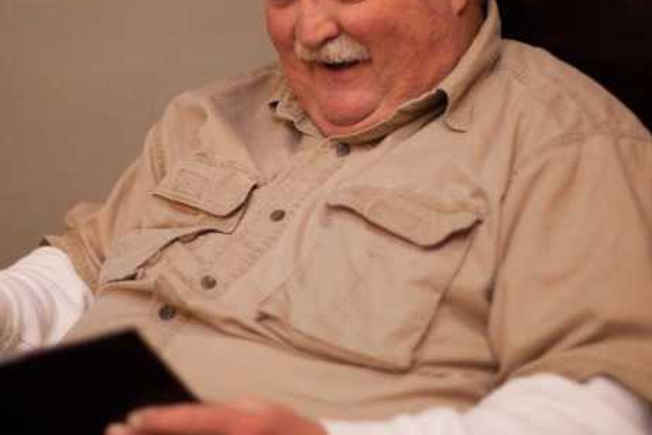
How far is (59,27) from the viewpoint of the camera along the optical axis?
247 centimetres

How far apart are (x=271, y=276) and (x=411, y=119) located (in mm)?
253

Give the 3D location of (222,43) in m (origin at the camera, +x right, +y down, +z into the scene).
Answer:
(-0.19, -0.33, 2.47)

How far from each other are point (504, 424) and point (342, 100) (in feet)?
1.70

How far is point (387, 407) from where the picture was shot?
1310 millimetres

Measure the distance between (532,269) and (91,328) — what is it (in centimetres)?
56

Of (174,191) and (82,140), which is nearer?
(174,191)

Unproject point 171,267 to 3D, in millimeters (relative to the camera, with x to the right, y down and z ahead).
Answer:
(-180, 58, 1538)

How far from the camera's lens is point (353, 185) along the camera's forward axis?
148cm

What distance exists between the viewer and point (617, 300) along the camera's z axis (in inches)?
48.7

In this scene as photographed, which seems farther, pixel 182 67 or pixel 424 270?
pixel 182 67

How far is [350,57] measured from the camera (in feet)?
5.04

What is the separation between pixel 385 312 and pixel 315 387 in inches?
4.1

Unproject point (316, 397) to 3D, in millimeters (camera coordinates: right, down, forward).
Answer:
(-9, 179, 1325)

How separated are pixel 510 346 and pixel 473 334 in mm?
79

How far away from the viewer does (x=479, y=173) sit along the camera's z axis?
1424 mm

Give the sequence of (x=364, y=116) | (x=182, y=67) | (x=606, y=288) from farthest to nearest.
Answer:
(x=182, y=67) → (x=364, y=116) → (x=606, y=288)

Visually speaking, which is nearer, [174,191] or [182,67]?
[174,191]

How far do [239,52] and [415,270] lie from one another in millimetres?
1180

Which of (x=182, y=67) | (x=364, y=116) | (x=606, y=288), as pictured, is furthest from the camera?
(x=182, y=67)

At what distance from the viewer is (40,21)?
8.08 ft

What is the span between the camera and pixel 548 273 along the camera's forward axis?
4.23 ft

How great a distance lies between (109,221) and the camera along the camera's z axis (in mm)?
1784
